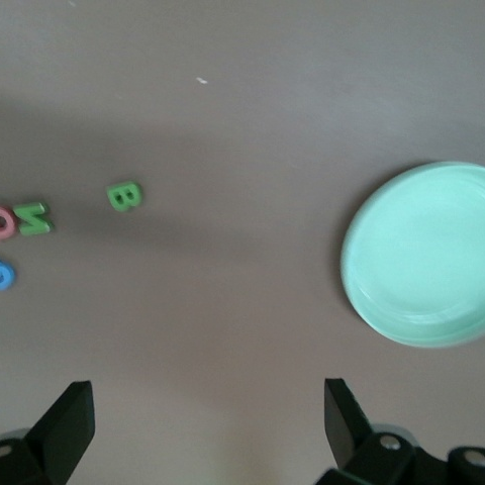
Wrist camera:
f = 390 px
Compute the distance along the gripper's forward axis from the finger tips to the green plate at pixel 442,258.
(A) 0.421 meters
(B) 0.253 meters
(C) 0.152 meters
B
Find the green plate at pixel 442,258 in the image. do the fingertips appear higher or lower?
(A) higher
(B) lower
B
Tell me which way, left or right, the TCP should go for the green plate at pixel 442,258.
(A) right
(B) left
A
